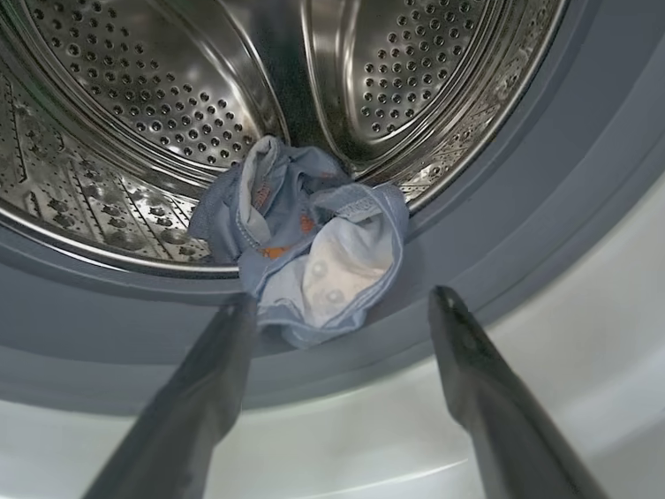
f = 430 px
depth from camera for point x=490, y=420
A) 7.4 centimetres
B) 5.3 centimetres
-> A)
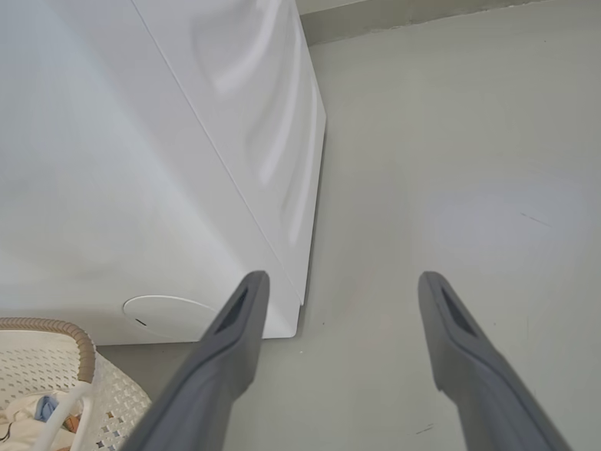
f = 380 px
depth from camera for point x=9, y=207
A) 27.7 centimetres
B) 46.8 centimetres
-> A)
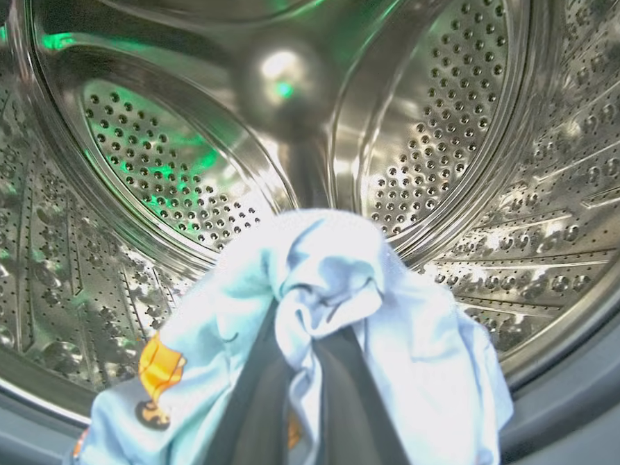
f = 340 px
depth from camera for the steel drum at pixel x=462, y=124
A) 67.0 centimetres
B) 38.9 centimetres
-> B)
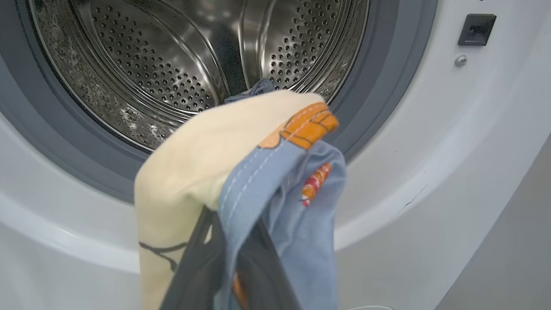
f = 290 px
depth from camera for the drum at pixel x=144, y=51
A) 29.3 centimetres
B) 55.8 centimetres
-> B)
